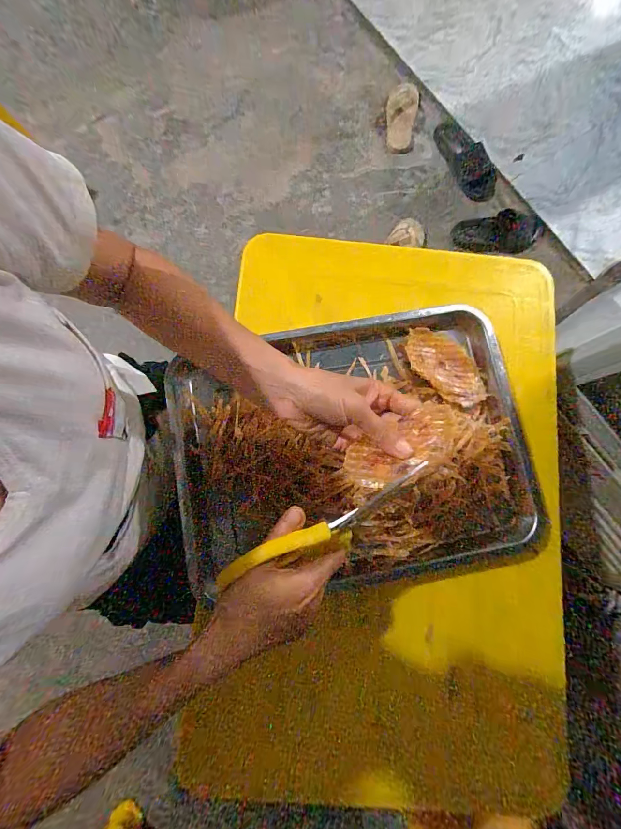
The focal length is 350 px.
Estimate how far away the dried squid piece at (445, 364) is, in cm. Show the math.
Edges: (408, 332), (483, 402)
True size ≈ 12.6 cm
Size in the image = √((483 - 408)² + (402 - 332)²) = 103 px
Depth = focal length × true size / size in the image = 350 × 12.6 / 103 = 42.8 cm
